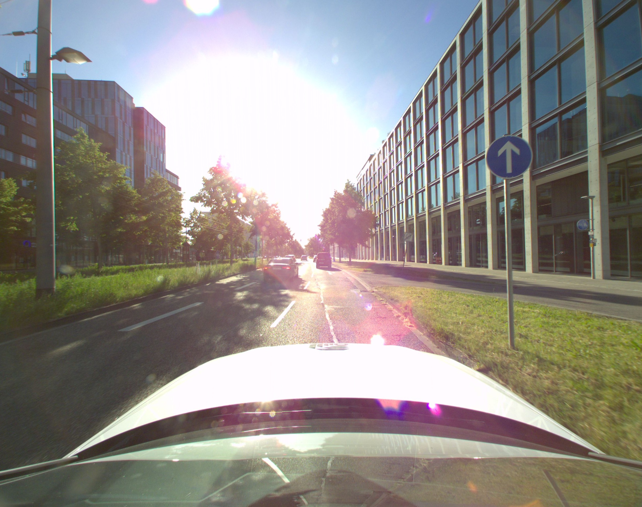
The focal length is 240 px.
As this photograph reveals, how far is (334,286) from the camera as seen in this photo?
39.4 feet

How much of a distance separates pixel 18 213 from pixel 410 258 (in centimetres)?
5133

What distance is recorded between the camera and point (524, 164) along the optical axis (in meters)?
3.33

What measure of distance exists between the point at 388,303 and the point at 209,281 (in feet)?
33.7

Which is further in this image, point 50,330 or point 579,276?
point 579,276

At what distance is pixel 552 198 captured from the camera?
1781 centimetres

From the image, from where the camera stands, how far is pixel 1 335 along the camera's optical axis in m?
4.29

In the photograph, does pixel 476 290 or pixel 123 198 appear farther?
pixel 123 198

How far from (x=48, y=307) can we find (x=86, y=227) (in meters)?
35.1

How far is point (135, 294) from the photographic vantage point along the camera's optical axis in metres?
7.97

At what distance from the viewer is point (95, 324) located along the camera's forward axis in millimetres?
5372

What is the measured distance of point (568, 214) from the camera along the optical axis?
16.9 meters

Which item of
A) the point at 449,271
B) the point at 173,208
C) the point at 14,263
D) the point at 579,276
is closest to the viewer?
the point at 579,276

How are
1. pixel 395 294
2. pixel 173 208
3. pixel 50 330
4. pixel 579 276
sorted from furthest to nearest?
1. pixel 173 208
2. pixel 579 276
3. pixel 395 294
4. pixel 50 330

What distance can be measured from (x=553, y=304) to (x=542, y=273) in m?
13.6

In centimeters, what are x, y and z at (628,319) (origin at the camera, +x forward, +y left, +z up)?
(502, -632, -138)

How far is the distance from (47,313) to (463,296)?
35.7ft

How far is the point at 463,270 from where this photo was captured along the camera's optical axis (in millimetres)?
21277

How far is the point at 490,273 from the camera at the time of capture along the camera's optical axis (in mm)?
17995

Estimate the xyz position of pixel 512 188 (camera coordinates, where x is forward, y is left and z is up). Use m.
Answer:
(19.59, -15.22, 5.17)

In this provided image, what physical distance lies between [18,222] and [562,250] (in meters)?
44.5

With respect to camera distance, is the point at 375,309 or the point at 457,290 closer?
the point at 375,309

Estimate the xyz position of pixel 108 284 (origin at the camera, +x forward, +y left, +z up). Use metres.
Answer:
(8.06, 7.29, -1.07)
